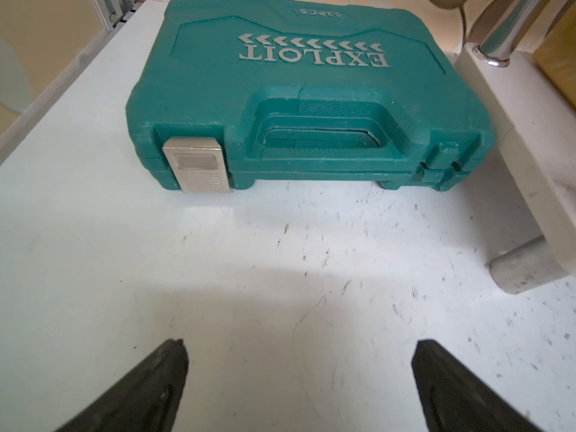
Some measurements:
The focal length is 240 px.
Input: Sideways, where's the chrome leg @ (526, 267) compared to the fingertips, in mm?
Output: right: 141 mm
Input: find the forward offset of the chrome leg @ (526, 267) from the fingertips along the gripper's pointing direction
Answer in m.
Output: 0.059 m
